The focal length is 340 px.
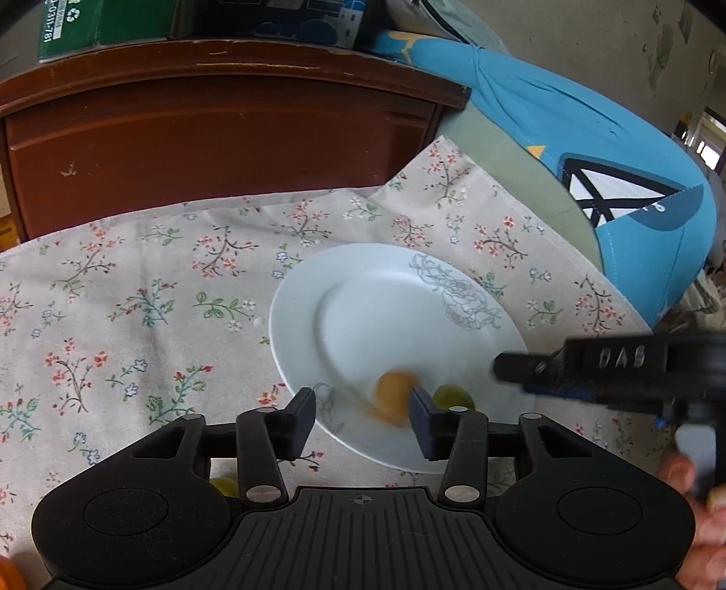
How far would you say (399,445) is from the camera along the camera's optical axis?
183 millimetres

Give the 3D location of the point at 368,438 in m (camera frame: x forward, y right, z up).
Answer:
(0.181, 0.002, -0.069)

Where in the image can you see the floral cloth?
(136, 291)

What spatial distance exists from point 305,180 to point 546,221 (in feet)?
0.81

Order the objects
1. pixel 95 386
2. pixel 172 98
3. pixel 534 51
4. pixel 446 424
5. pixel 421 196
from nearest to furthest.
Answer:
pixel 446 424 → pixel 95 386 → pixel 172 98 → pixel 421 196 → pixel 534 51

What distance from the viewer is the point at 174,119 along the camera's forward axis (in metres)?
0.21

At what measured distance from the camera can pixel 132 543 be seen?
3.9 centimetres

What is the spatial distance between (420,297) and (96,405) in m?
0.26

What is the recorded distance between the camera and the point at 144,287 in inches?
8.57

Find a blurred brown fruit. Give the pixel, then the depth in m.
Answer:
(394,400), 0.205 m

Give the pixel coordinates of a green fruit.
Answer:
[452, 397]

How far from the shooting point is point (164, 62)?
16.1 centimetres

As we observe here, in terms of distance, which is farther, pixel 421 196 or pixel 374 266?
pixel 421 196

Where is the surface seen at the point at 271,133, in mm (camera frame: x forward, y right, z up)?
(270, -85, 165)

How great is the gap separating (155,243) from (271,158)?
0.13m

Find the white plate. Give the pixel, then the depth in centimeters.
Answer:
(363, 291), 27.3 centimeters

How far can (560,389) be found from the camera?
123 mm

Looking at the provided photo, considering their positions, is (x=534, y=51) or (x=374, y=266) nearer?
(x=374, y=266)

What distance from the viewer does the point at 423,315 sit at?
0.27 meters

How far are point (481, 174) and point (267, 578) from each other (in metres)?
0.38

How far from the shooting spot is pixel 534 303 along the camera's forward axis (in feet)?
0.99
